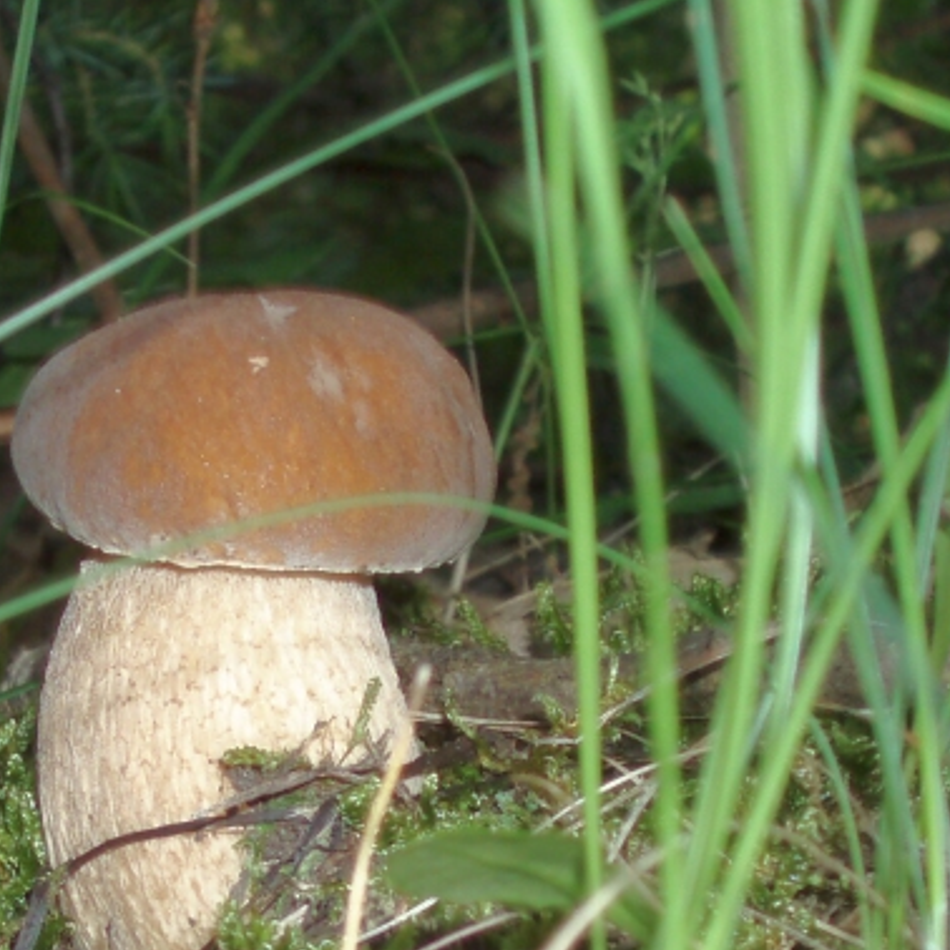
Operator: Before I pick it up, is the white mushroom stem seen at 177,735 wider than 1.7 in?
Robot: Yes.
Operator: Between the mushroom cap seen at 260,436 and the green leaf seen at 506,873, what's closest to the camera?
Robot: green leaf
Operator: What's the end-to-end length of the mushroom cap seen at 260,436? (in inches) Digits only.
Robot: 3.2
Operator: how far away is the mushroom seen at 224,574 from the green leaf seen at 506,873
(in inches) Digits only.
Robot: 4.2
